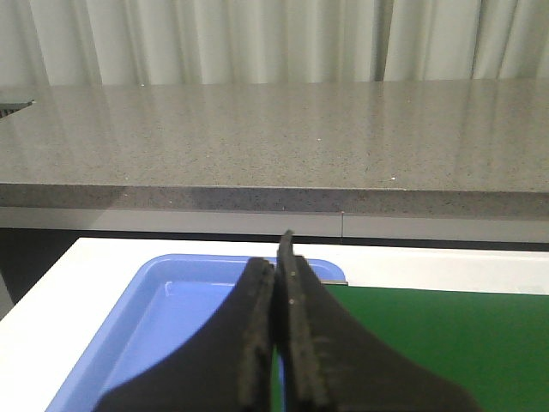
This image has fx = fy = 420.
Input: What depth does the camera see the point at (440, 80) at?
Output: It's roughly 107.2 cm from the lens.
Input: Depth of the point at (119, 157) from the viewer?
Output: Maybe 71.4 cm.
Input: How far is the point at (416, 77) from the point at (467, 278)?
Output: Best guess: 67.5 cm.
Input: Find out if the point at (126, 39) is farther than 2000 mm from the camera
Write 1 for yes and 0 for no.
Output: 0
